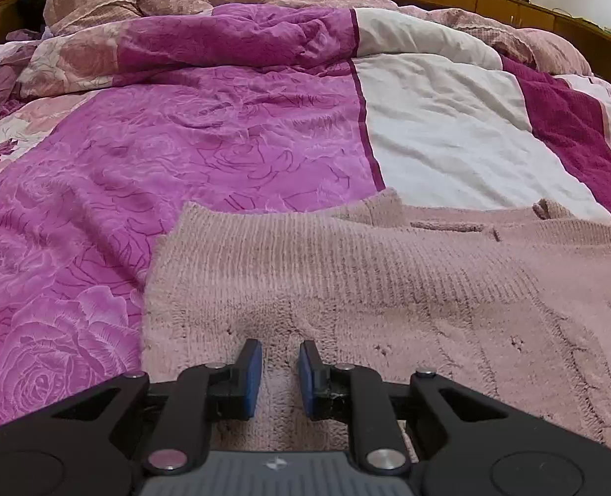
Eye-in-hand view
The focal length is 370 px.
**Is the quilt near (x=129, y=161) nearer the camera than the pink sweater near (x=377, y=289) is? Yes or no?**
no

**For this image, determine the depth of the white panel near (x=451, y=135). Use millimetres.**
406 millimetres

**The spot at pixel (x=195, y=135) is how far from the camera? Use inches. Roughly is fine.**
14 inches

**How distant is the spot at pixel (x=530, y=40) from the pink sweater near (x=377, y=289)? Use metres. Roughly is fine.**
0.78 metres

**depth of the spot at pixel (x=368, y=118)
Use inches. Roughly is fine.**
17 inches

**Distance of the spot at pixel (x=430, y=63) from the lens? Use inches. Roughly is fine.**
20 inches

